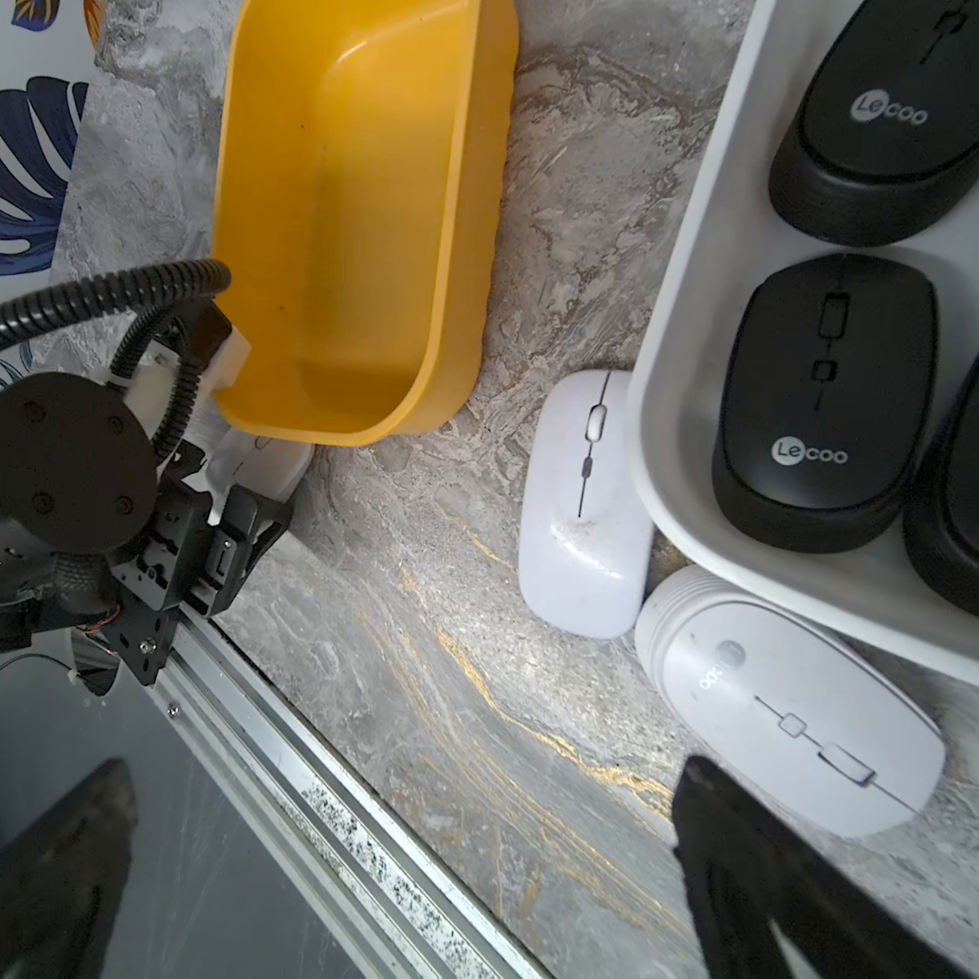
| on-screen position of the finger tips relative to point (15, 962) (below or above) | Above. |
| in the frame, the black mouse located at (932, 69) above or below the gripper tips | Above. |
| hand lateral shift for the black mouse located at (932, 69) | Right 6 inches. |
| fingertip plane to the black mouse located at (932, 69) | 6 inches. |
